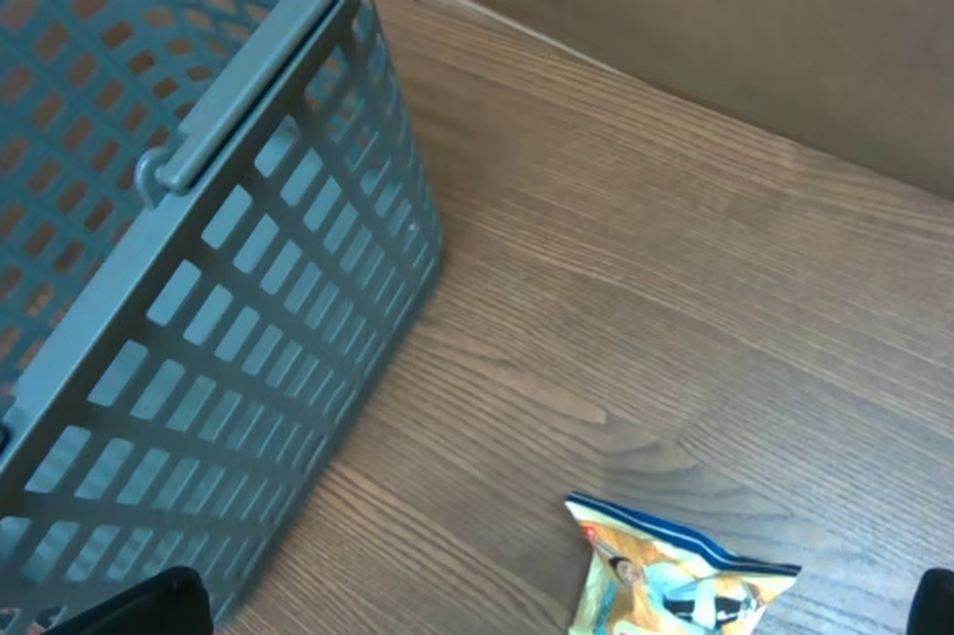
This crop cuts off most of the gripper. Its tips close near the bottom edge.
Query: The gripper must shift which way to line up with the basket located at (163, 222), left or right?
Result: left
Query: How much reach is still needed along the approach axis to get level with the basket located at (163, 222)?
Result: 148 millimetres
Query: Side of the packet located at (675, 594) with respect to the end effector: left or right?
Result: right
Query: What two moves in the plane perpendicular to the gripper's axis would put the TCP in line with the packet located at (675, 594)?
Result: right: 69 millimetres and down: 189 millimetres
